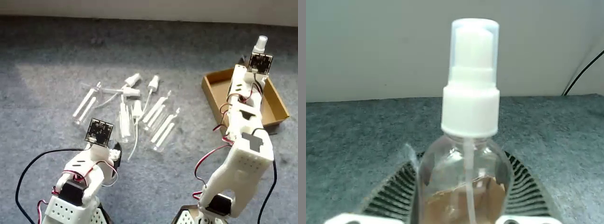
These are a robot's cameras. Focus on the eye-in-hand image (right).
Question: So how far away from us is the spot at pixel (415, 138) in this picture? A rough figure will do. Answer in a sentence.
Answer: Measured from the camera, the spot at pixel (415, 138) is 10 inches away.

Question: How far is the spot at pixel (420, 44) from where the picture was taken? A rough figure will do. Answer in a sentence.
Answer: The distance from the camera to the spot at pixel (420, 44) is 11 inches.

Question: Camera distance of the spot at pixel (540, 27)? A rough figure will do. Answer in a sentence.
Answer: From the lens, the spot at pixel (540, 27) is about 12 inches away.

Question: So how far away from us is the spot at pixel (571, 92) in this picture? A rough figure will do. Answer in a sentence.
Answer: Seen from the camera, the spot at pixel (571, 92) lies at a depth of 15 inches.

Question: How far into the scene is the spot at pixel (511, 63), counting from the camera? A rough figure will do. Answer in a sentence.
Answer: Seen from the camera, the spot at pixel (511, 63) lies at a depth of 13 inches.

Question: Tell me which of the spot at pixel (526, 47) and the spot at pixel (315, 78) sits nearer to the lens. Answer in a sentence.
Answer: Between the spot at pixel (526, 47) and the spot at pixel (315, 78), the one closer to the camera is the spot at pixel (315, 78).

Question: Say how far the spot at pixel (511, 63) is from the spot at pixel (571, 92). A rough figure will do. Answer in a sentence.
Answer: Measured point to point, the spot at pixel (511, 63) and the spot at pixel (571, 92) are 6 inches apart.

